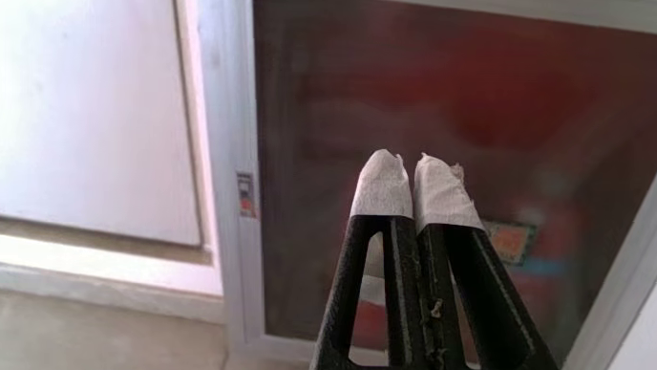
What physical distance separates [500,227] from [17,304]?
117.7 centimetres

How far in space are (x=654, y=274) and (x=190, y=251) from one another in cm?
94.4

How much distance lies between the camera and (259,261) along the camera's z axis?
1069mm

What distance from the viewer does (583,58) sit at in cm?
75.0

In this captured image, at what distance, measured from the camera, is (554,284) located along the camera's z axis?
3.270 ft

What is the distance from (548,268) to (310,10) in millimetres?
551

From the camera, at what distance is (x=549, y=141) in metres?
0.833

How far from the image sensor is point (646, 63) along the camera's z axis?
29.04 inches

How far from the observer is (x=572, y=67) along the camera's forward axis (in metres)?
0.760

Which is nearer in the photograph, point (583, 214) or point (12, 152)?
point (583, 214)

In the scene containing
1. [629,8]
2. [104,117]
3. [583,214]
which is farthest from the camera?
[104,117]

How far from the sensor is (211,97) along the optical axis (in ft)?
2.880

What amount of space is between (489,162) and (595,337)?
42.5cm

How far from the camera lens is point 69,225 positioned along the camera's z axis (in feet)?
4.698

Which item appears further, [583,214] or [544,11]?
[583,214]

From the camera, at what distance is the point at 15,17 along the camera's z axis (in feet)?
3.653

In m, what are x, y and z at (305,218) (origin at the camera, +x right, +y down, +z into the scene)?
(-0.036, 0.055, 0.997)

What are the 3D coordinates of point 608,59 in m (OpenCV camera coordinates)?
(0.345, -0.153, 0.743)

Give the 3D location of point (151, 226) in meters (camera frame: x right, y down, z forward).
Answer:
(-0.391, 0.092, 1.387)

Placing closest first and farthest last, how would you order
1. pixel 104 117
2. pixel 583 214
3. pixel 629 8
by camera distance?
pixel 629 8
pixel 583 214
pixel 104 117

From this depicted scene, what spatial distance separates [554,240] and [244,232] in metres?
0.496

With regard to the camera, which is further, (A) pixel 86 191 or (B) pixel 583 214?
(A) pixel 86 191

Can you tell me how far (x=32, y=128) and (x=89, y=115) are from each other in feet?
0.458
